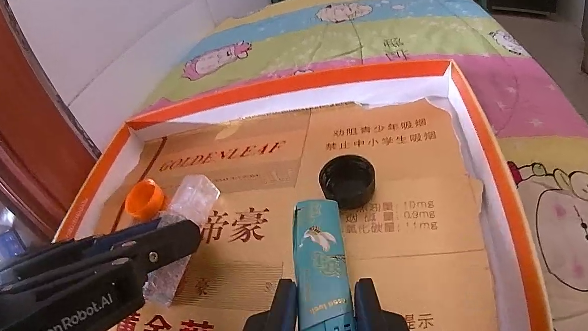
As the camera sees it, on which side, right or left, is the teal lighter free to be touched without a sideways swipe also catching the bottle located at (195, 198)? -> right
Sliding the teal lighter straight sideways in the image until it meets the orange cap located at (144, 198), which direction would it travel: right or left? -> left
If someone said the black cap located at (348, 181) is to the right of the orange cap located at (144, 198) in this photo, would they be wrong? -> no
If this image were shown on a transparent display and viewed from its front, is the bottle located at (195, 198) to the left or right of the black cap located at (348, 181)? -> left
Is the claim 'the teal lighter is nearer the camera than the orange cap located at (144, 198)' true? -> yes
